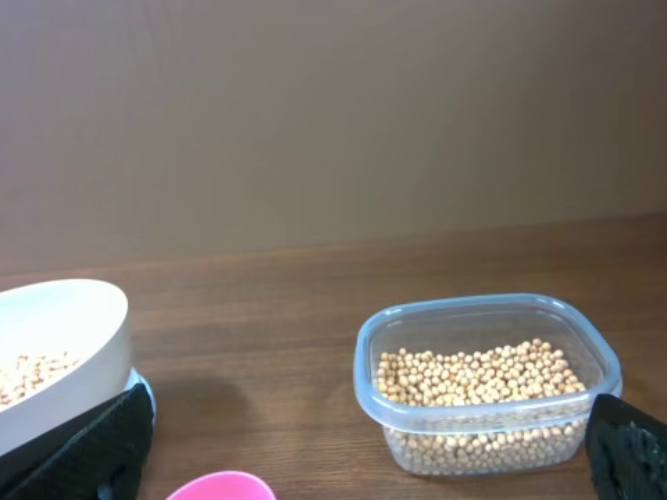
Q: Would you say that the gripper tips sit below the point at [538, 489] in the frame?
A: No.
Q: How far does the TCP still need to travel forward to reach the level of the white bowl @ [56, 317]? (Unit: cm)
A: 23.7 cm.
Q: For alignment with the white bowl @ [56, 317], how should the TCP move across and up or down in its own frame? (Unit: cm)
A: Left: 26.0 cm, then down: 13.2 cm.
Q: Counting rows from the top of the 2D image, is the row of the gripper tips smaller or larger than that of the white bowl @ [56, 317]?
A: Larger.
